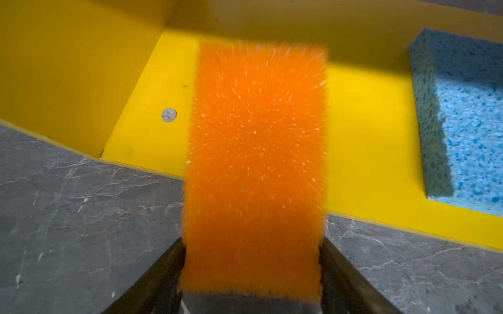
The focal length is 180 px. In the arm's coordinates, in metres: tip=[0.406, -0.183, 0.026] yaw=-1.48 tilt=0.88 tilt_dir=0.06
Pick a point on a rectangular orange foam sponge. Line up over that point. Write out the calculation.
Rectangular orange foam sponge: at (254, 221)
Spot straight below the gripper: (250, 250)
Offset right in the picture ≈ 0.001 m
Offset up in the picture ≈ 0.013 m
Picture right, in the arm's axes = (cos(yaw), sin(yaw)) = (cos(-1.48), sin(-1.48)) = (0.091, -0.996)
Picture up, in the arm's axes = (-sin(yaw), cos(yaw)) = (0.996, 0.091)
Move = offset right · picture right + offset up · picture up = 0.001 · (0.091, -0.996) + 0.013 · (0.996, 0.091) = (0.013, 0.000) m
Target = tip + move = (0.406, -0.183) + (0.013, 0.000) = (0.419, -0.183) m
Distance to move = √(0.013² + 0.000²) = 0.013 m
Lined up to begin with (within 0.02 m)? 0.013 < 0.02, so yes
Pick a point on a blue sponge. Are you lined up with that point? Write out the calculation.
Blue sponge: at (456, 64)
Spot straight below the gripper: (250, 250)
Offset right in the picture ≈ 0.142 m
Offset up in the picture ≈ 0.106 m
Picture right, in the arm's axes = (cos(yaw), sin(yaw)) = (cos(-1.48), sin(-1.48)) = (0.091, -0.996)
Picture up, in the arm's axes = (-sin(yaw), cos(yaw)) = (0.996, 0.091)
Move = offset right · picture right + offset up · picture up = 0.142 · (0.091, -0.996) + 0.106 · (0.996, 0.091) = (0.118, -0.132) m
Target = tip + move = (0.406, -0.183) + (0.118, -0.132) = (0.524, -0.315) m
Distance to move = √(0.118² + (-0.132)²) = 0.177 m
Lined up (within 0.02 m)? 0.177 ≥ 0.02, so no
